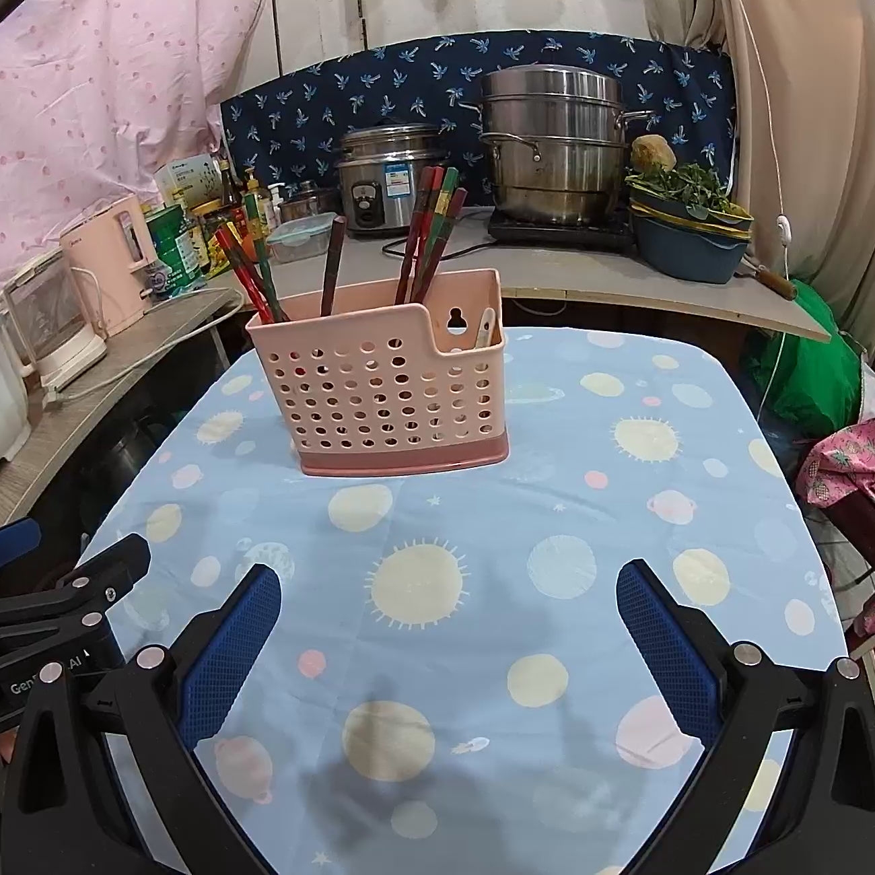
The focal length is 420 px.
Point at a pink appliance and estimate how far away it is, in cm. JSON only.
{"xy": [116, 293], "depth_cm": 55.0}
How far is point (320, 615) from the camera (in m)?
0.258
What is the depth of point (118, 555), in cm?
12.1
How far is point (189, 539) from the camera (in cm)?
31.3
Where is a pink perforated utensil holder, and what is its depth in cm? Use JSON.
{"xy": [381, 390], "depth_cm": 29.8}
